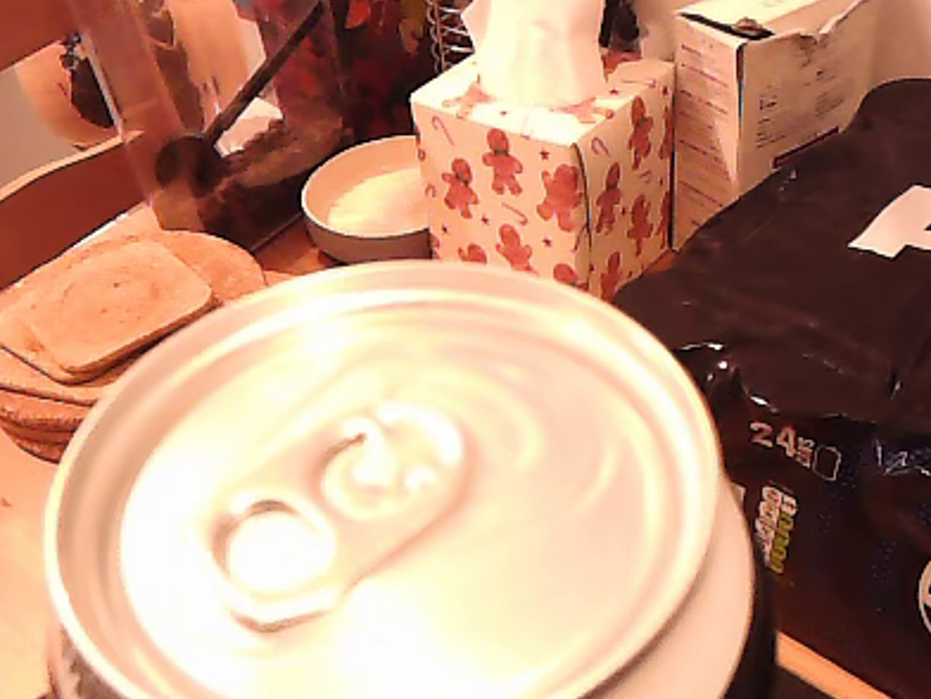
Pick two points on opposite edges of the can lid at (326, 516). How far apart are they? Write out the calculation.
Physical size ≈ 5.1 cm
Edge pixels: (49, 534), (715, 492)
Apparent size = √((715 - 49)² + (534 - 492)²) = 667 px
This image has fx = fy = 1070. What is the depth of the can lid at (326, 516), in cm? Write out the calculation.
Distance = focal length · physical size / apparent size = 1070 · 5.1 / 667 = 8.2 cm
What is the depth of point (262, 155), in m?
0.754
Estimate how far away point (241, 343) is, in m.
0.099
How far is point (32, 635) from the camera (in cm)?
52.4
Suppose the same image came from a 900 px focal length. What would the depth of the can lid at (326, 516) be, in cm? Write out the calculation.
Distance = focal length · physical size / apparent size = 900 · 5.1 / 667 = 6.9 cm
